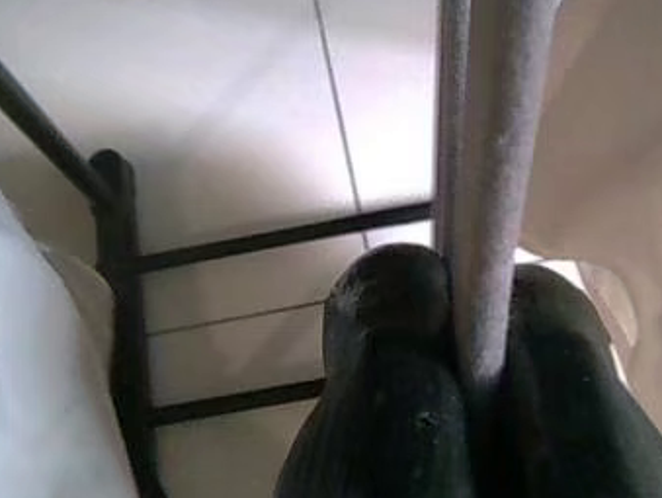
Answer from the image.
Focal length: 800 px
Is it the point at x=161, y=10 or the point at x=360, y=262 that's closer to the camera?
[A] the point at x=360, y=262
[B] the point at x=161, y=10
Answer:
A
Relative to the camera, is the point at x=211, y=106 nearer than the point at x=498, y=413?
[A] Yes
[B] No
Answer:
B
What is the true 3D distance from the point at x=227, y=372 to the point at x=161, y=10?
[A] 19.7 cm
[B] 4.7 cm
[C] 40.2 cm
[D] 9.6 cm
Answer:
C
